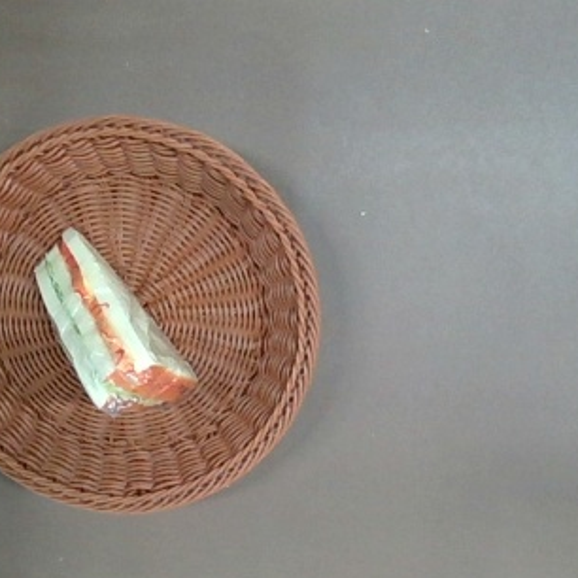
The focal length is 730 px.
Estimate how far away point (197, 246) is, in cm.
56.3
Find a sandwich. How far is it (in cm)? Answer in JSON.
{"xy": [110, 327], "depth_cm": 48.8}
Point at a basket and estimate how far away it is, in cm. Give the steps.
Pixel: (235, 229)
Endpoints: (120, 118), (120, 510)
Size in pixels = 510 - 118 = 392 px
Real size ~ 28.9 cm
Depth = focal length * real size / size in pixels = 730 * 28.9 / 392 = 53.8 cm
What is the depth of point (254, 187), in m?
0.52
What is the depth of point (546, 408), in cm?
60.2
